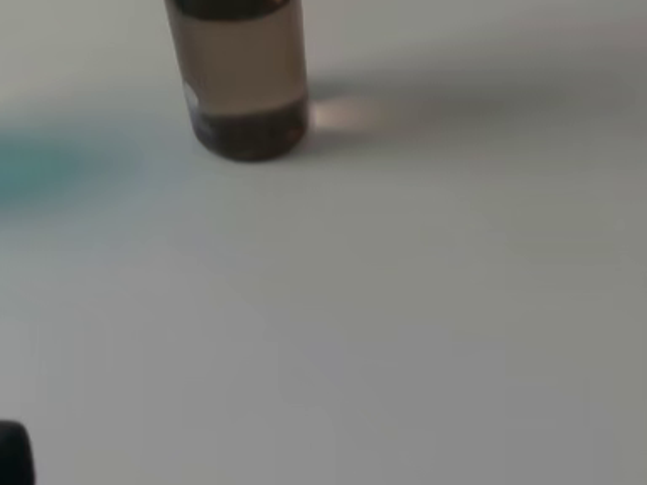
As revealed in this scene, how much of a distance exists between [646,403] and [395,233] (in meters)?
0.128

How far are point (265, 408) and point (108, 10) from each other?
26.6 cm

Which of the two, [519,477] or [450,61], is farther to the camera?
[450,61]

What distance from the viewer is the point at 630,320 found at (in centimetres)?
41.9

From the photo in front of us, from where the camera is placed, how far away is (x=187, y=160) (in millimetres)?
486

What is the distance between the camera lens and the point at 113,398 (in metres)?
0.405

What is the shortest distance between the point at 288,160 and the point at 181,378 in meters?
0.124

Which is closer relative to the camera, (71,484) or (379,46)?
(71,484)

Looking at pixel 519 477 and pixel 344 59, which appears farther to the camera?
pixel 344 59

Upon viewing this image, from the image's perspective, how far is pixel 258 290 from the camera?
0.435 metres

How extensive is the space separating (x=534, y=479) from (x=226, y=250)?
0.535 ft

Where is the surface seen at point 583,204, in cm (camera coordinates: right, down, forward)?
(11.9, -1.7, 46.1)

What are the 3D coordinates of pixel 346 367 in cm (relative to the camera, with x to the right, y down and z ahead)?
(0.9, 5.0, 40.9)

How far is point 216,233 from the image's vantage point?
45.6 cm

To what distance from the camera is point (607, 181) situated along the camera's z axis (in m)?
0.470

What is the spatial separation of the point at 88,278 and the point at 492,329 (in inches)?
6.73

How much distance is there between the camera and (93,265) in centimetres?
44.9

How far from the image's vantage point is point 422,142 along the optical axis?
0.489 metres

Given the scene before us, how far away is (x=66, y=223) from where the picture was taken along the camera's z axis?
465 millimetres

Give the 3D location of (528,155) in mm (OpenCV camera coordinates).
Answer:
(97, -41, 482)

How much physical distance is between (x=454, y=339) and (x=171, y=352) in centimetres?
11.3
